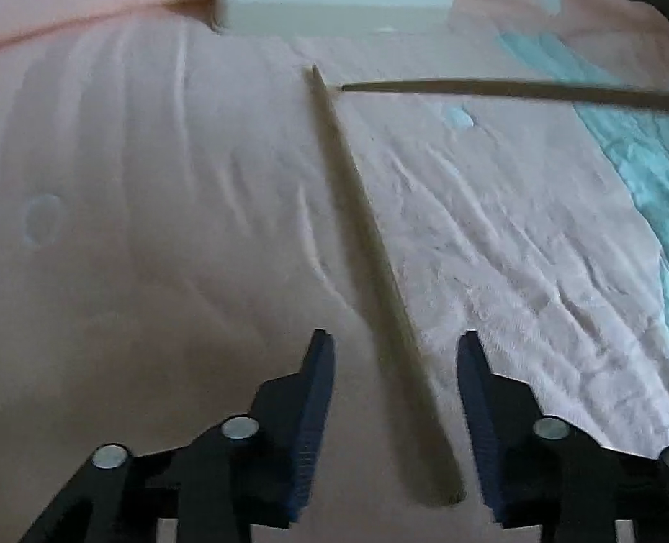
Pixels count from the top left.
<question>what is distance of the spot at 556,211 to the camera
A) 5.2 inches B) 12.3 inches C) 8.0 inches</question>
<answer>C</answer>
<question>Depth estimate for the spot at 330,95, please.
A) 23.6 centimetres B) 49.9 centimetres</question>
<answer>A</answer>
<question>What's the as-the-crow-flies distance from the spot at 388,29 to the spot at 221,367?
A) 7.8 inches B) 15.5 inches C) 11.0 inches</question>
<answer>C</answer>
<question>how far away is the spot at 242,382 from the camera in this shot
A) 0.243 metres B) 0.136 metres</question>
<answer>B</answer>
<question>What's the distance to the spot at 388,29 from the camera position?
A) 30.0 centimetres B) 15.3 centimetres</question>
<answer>A</answer>
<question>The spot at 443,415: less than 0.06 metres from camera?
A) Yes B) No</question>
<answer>B</answer>
